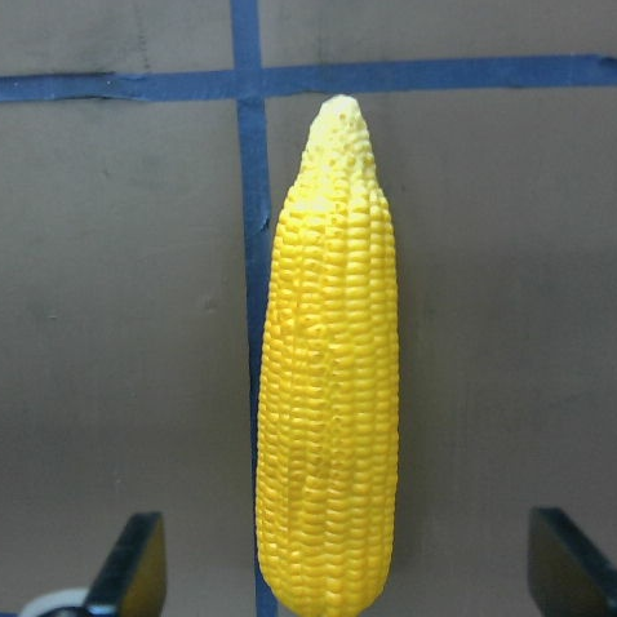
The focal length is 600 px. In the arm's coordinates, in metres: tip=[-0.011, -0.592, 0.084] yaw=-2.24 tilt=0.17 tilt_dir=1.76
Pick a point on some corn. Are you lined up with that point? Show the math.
Corn: pixel (327, 413)
Spot straight below the gripper: (345, 458)
Error right in the picture: about -0.005 m
Error up in the picture: about 0.015 m
Picture right, in the arm's axes = (cos(yaw), sin(yaw)) = (cos(-2.24), sin(-2.24)) = (-0.620, -0.784)
Picture up, in the arm's axes = (-sin(yaw), cos(yaw)) = (0.784, -0.620)
Move = error right * picture right + error up * picture up = -0.005 * (-0.620, -0.784) + 0.015 * (0.784, -0.620) = (0.015, -0.005) m
Goal = tip + move = (-0.011, -0.592) + (0.015, -0.005) = (0.004, -0.597) m
Distance to move = sqrt(0.015^2 + (-0.005)^2) = 0.016 m
Lined up (within 0.02 m)? 0.016 < 0.02, so yes
